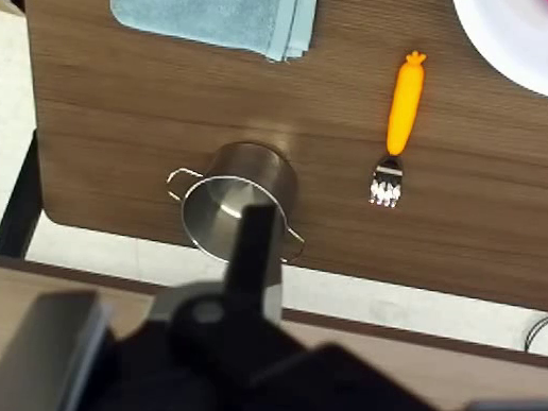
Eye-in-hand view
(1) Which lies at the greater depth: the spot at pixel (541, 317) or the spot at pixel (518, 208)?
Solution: the spot at pixel (541, 317)
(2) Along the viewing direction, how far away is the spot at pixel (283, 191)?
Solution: about 71.8 centimeters
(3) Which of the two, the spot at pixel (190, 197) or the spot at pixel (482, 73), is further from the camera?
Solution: the spot at pixel (190, 197)
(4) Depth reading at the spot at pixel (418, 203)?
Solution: about 72.1 centimeters
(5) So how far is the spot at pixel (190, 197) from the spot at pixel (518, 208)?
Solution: about 30.1 centimeters
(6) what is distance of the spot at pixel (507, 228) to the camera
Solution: about 71.5 centimeters
